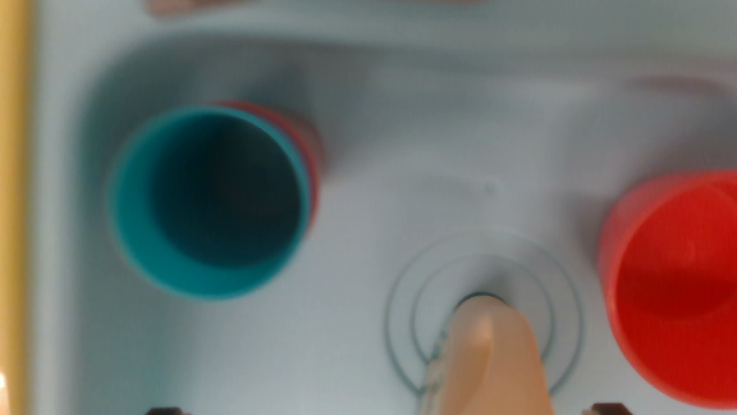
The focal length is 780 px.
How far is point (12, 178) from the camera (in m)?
0.163
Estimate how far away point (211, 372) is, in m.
0.239
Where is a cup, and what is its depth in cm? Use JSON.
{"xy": [214, 187], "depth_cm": 21.7}
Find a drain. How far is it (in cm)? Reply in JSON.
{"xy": [495, 263], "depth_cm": 23.5}
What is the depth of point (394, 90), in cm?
22.5
